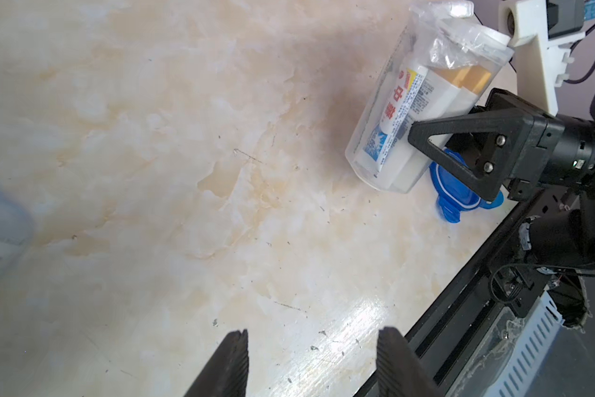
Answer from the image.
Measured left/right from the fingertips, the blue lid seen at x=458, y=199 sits 19.1 cm right.
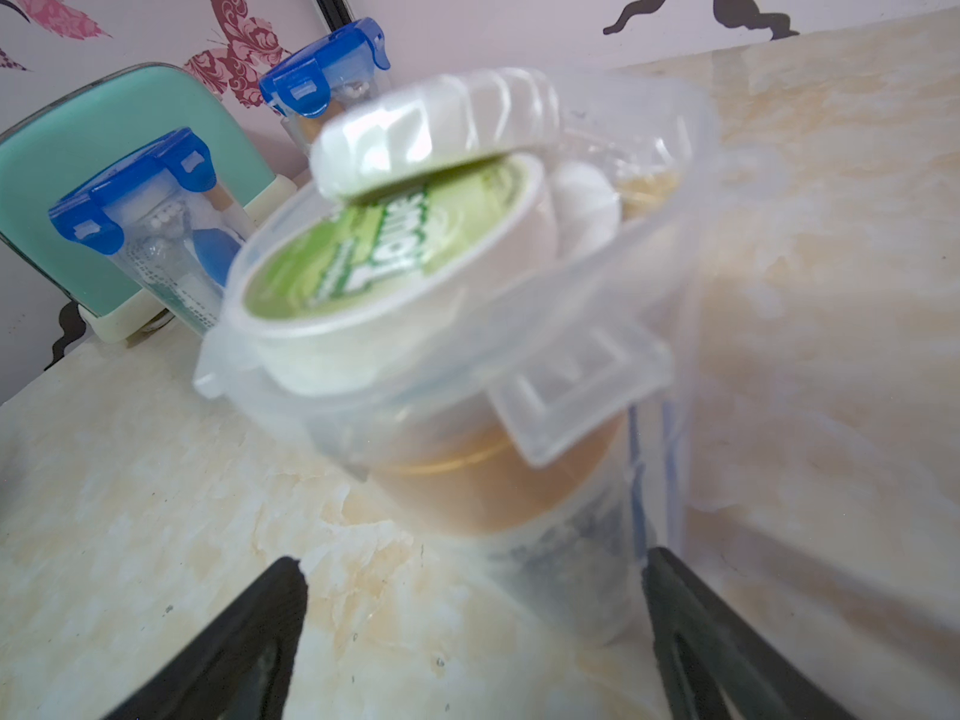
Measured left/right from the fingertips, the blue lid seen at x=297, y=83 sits 11.4 cm left.
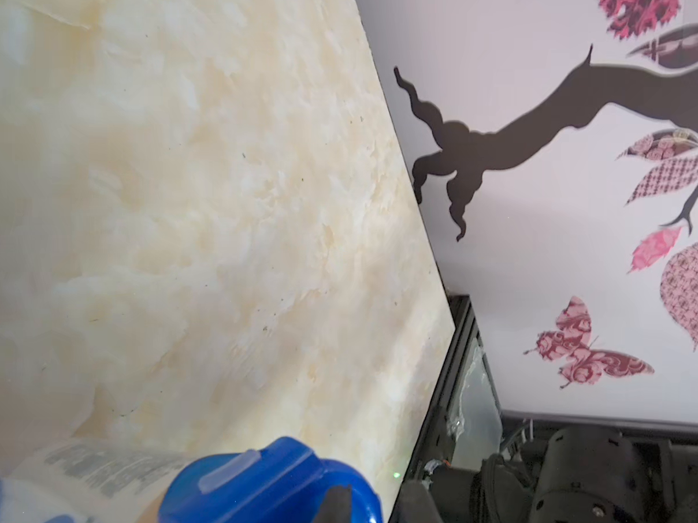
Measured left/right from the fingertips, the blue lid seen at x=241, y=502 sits 2.9 cm left.
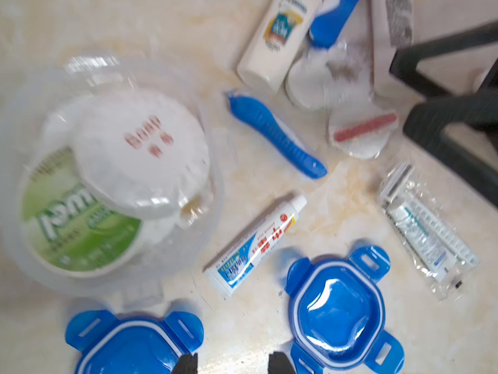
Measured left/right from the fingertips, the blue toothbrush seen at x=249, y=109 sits 1.8 cm right.
